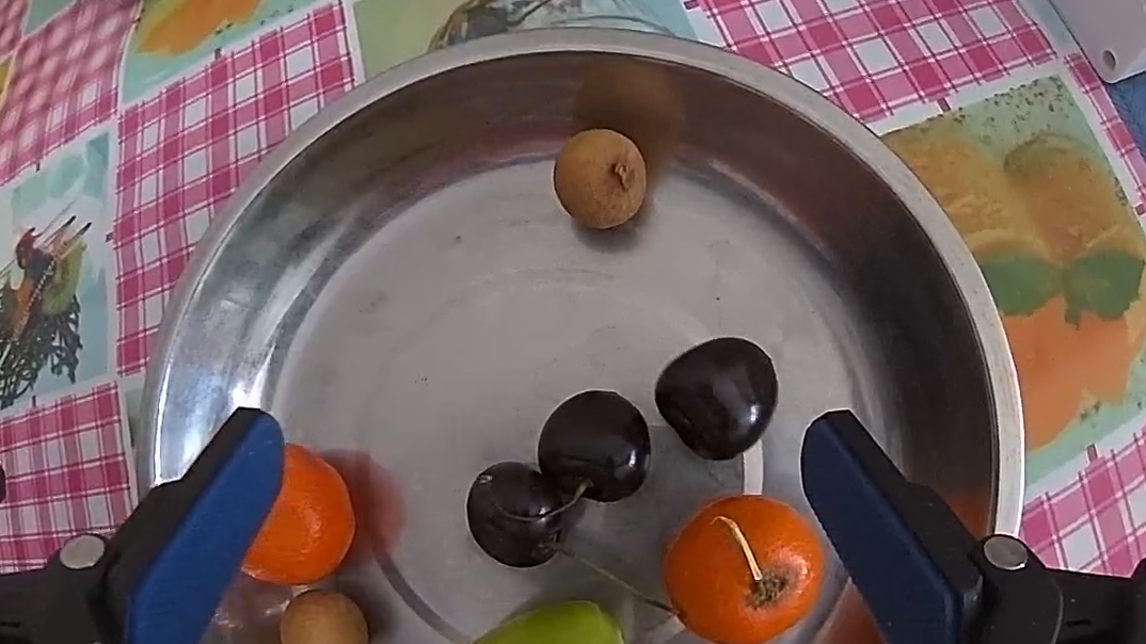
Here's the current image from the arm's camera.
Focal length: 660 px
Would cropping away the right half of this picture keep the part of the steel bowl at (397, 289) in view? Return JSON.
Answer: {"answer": "yes"}
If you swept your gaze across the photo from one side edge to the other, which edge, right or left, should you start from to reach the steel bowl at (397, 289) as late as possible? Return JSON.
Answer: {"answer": "right"}
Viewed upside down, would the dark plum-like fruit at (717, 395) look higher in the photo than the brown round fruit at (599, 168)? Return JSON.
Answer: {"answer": "yes"}
